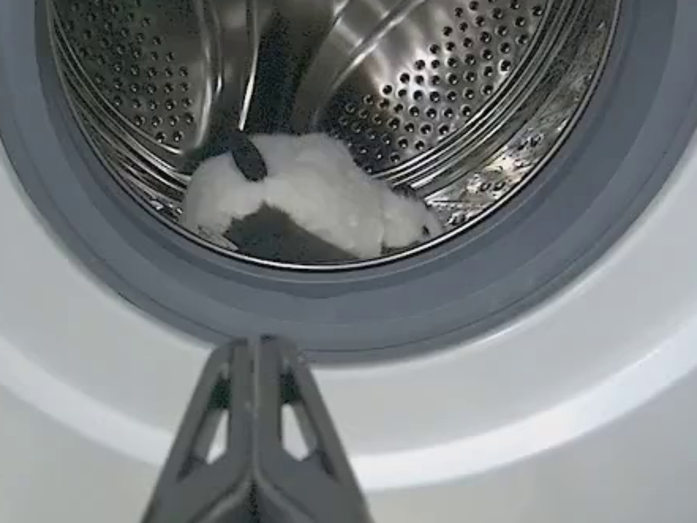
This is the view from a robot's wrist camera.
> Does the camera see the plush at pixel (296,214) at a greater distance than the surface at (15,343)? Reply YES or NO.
YES
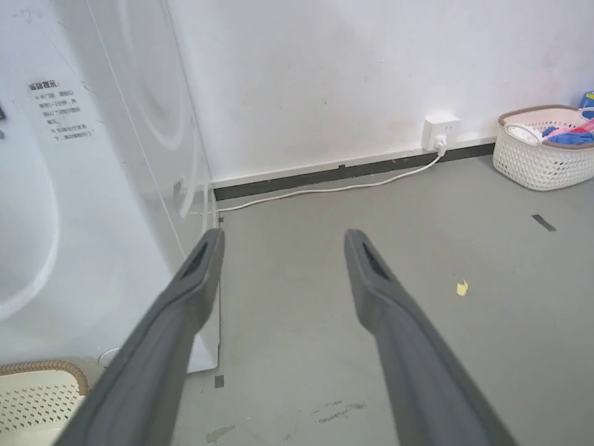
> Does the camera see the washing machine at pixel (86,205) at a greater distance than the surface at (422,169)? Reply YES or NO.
NO
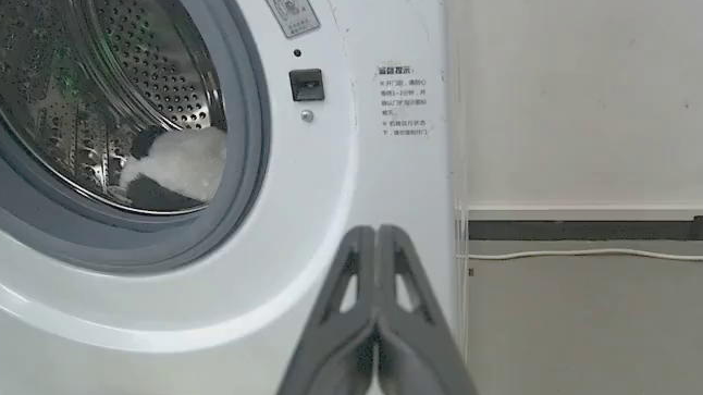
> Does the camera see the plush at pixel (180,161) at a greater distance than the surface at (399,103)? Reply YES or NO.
YES
